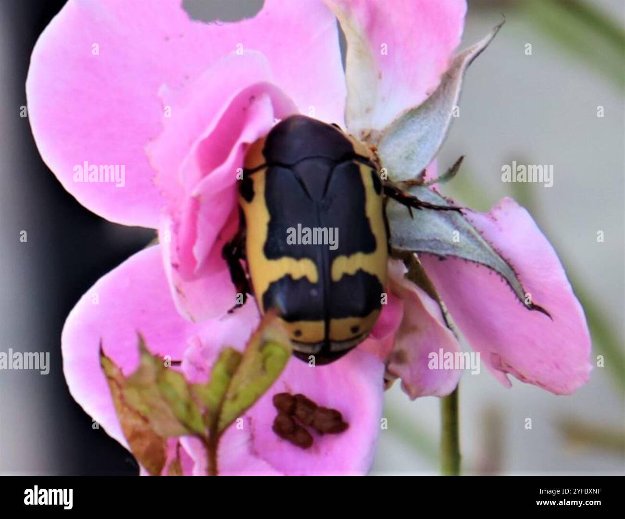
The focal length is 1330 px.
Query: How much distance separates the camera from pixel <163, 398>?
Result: Roughly 10 centimeters.
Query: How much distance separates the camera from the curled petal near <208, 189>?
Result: Roughly 12 centimeters.
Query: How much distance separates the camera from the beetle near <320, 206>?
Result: Roughly 12 centimeters.
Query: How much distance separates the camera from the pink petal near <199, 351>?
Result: Roughly 13 centimeters.
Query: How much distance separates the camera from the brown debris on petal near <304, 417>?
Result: Roughly 13 centimeters.
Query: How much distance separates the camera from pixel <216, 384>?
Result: Roughly 10 centimeters.
